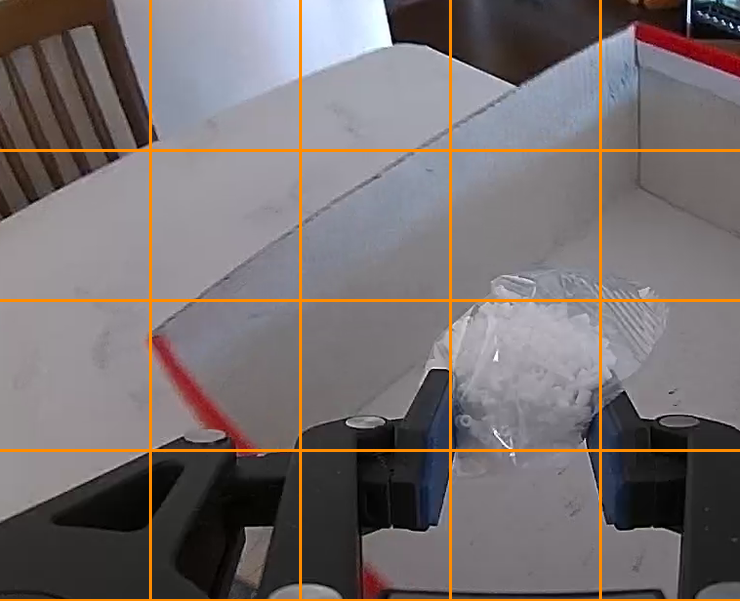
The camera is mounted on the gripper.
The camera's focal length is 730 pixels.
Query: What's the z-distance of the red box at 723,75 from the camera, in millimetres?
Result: 292
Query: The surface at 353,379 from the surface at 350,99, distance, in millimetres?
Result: 290
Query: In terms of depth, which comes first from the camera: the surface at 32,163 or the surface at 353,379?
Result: surface at 353,379
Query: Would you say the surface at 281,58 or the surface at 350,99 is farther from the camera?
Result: surface at 281,58
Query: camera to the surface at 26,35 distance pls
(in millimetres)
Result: 902
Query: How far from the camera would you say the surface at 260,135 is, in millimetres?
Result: 541
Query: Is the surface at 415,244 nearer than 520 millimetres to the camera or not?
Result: Yes
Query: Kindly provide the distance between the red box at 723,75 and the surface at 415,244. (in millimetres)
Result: 162
